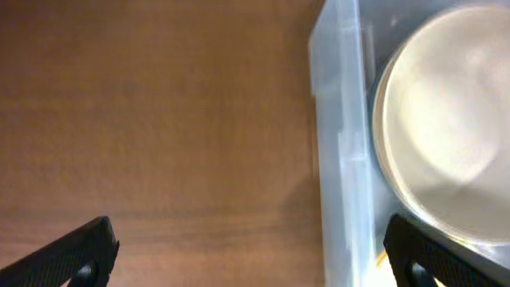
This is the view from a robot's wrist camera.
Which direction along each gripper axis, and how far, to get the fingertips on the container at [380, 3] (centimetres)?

Right by 12 cm, up by 6 cm and forward by 23 cm

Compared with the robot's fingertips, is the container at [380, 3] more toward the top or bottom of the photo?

Top

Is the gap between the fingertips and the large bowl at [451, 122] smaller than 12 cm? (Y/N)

N

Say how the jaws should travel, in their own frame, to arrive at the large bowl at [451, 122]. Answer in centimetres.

Right by 20 cm, down by 5 cm and forward by 19 cm

